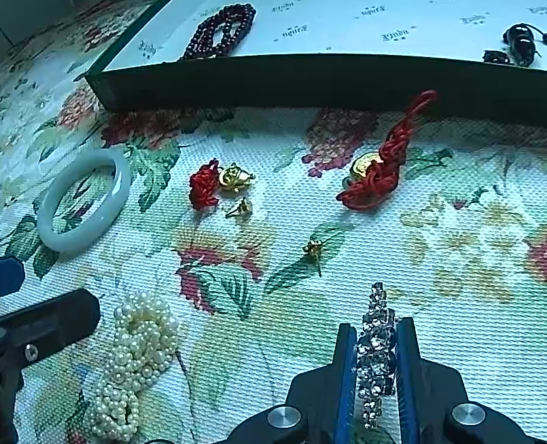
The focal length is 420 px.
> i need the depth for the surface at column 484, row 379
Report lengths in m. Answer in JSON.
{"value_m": 0.122}
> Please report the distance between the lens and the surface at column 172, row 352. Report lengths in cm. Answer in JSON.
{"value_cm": 16.2}
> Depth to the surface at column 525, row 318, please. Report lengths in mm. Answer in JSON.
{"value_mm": 129}
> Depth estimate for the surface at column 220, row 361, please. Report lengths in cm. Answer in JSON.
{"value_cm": 15.6}
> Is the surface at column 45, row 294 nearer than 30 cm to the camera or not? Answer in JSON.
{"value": true}
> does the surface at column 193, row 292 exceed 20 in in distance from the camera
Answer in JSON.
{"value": false}
